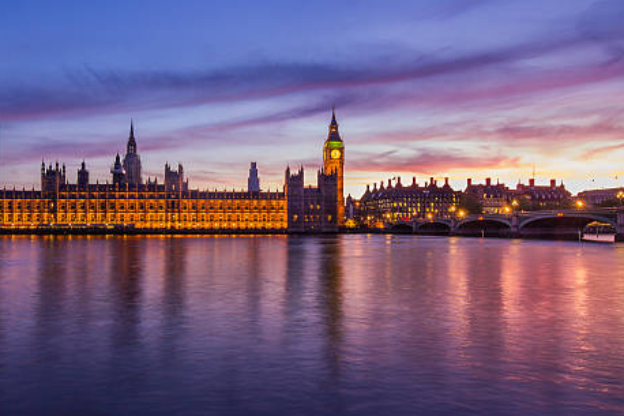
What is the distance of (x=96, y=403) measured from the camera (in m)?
10.3

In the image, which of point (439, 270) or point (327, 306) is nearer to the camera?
point (327, 306)

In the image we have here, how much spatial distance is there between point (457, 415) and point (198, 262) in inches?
1627

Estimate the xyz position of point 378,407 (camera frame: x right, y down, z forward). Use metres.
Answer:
(1.18, 3.58, 10.44)

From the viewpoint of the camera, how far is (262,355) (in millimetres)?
14507

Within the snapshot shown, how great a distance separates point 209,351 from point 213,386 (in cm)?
344

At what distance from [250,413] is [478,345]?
8.35 metres

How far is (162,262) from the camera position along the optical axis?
48643 millimetres

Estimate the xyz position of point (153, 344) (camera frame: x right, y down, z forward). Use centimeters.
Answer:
(-438, 376, 1563)

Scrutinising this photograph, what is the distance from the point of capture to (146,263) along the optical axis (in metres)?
46.7

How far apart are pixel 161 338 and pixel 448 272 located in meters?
28.7

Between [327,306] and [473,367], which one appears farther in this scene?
[327,306]

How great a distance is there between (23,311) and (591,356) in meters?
19.1

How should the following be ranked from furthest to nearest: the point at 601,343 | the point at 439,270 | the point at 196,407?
the point at 439,270, the point at 601,343, the point at 196,407

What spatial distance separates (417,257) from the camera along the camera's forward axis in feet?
198

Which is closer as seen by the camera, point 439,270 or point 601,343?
point 601,343

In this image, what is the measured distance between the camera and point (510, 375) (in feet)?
42.0

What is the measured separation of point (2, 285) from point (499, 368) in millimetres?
26877

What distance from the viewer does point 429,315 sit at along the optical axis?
21.7m

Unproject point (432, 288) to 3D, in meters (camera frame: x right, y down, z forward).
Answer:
(6.35, 4.28, 31.12)

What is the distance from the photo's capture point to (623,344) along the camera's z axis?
16709 millimetres

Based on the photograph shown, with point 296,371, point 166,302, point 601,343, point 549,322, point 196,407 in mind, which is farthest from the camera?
point 166,302

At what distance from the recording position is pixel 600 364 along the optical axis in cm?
1410
